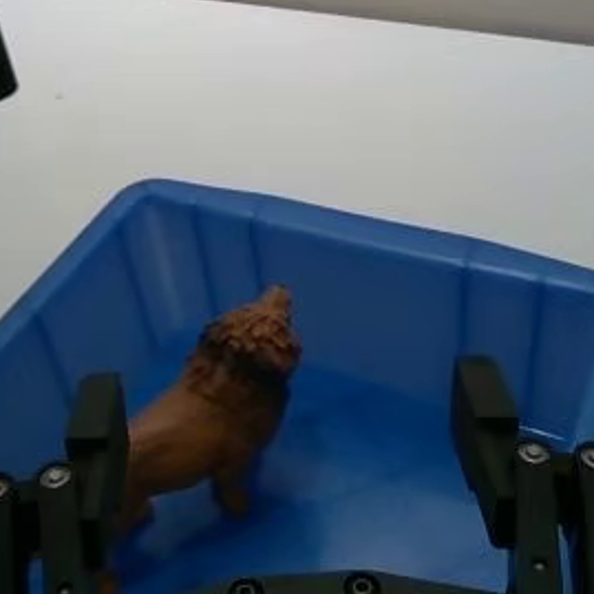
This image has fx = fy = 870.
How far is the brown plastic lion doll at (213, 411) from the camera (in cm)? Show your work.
True size ≈ 3.6 cm
Opposite edges: (165, 391), (275, 437)
Size in pixels = sqrt((275 - 165)^2 + (437 - 391)^2) = 119 px
Distance from the camera = focal length * true size / size in pixels = 870 * 3.6 / 119 = 26.3 cm
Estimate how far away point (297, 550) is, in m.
0.269
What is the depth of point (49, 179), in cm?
45.0
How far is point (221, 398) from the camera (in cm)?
25.4
